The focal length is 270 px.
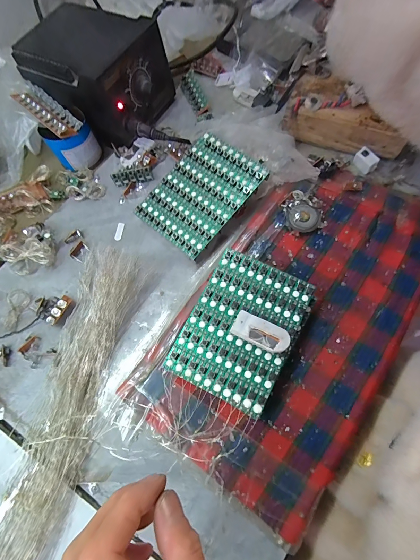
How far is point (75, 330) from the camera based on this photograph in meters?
0.275

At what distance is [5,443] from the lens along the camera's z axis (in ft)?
0.809

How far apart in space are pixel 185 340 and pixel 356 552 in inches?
10.58

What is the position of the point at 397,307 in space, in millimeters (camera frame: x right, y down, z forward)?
(196, 30, 273)

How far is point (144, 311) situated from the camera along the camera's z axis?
294 millimetres

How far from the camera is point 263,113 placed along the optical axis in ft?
1.190

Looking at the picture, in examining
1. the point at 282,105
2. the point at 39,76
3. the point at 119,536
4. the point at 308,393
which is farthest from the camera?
the point at 282,105

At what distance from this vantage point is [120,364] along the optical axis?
27.1 cm

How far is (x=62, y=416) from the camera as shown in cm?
25.0

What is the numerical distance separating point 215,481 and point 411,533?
144mm

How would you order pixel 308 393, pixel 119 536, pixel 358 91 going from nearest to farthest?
pixel 119 536
pixel 308 393
pixel 358 91

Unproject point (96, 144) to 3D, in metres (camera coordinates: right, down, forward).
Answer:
(-0.140, -0.166, 0.370)

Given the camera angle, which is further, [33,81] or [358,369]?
[33,81]

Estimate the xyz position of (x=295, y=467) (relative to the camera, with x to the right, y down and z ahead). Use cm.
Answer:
(7.6, 16.8, 22.4)

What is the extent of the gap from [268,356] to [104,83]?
1.064 feet

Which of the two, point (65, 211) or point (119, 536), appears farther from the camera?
point (65, 211)

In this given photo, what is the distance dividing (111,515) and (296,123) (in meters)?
0.402

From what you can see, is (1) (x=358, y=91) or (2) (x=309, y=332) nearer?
(2) (x=309, y=332)

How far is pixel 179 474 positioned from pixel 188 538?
12.8 centimetres

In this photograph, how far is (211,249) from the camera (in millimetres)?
318

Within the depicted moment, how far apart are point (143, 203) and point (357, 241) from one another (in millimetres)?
245

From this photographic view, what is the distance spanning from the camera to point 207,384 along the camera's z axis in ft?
0.756

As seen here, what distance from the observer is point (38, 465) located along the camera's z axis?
23.6cm
